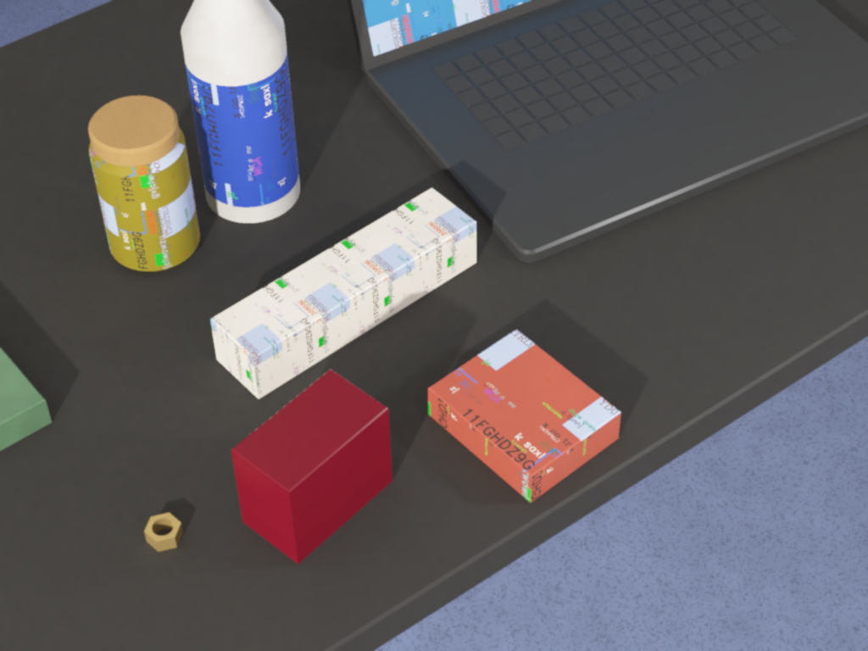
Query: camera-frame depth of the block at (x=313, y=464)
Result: About 97 centimeters.
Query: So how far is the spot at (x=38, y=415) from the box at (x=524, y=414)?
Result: About 31 centimeters.
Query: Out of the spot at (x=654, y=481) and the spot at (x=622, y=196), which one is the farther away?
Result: The spot at (x=654, y=481).
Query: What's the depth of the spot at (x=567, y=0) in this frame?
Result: About 136 centimeters.
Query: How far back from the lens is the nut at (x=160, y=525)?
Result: About 102 centimeters.
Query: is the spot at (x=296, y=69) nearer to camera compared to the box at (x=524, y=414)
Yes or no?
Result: No.
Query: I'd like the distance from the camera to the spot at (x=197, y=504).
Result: About 104 centimeters.
